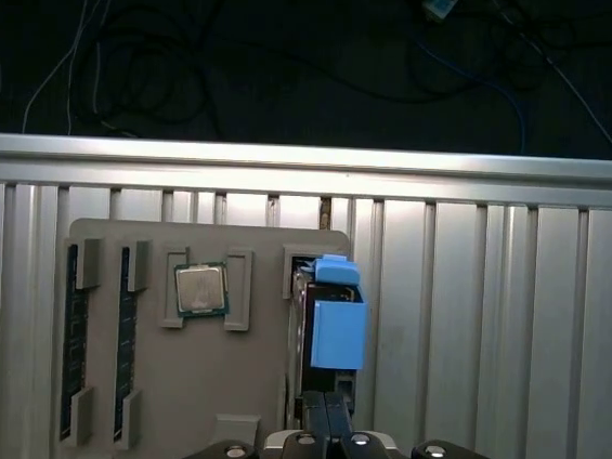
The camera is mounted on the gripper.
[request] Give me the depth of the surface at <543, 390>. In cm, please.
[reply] 32.7
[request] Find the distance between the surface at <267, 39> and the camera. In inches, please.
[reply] 45.1
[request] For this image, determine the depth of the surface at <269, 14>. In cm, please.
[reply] 114.8
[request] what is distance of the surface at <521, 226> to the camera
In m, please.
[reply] 0.331
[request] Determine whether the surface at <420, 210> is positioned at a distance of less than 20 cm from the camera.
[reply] Nope
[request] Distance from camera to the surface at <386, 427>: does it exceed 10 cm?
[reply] Yep
